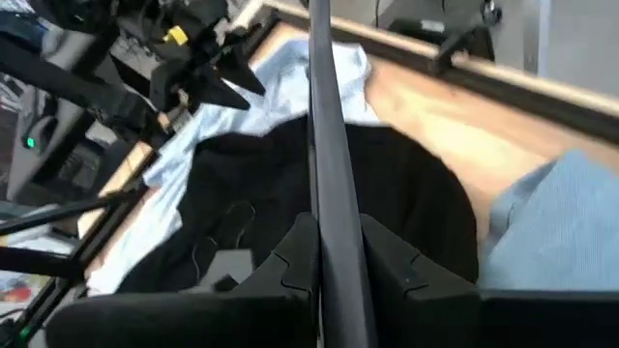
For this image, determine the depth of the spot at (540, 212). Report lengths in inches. roughly 9.1 inches
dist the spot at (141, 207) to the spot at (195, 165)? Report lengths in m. roughly 0.206 metres
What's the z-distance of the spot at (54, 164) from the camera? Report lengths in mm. roughly 894 millimetres
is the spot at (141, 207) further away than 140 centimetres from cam no
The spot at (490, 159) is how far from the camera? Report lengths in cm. roughly 32.8 centimetres
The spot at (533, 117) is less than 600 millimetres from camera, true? yes
